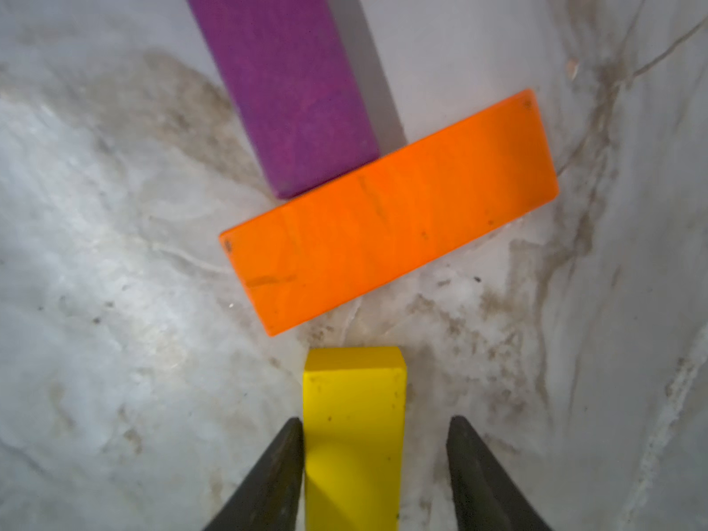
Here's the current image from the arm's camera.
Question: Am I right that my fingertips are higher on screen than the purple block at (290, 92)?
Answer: no

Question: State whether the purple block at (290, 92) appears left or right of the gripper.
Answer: left

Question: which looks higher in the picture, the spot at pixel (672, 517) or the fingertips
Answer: the fingertips

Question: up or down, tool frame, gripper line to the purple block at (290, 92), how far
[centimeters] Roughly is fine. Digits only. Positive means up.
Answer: 9

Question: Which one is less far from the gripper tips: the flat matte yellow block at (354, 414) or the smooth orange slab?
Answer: flat matte yellow block

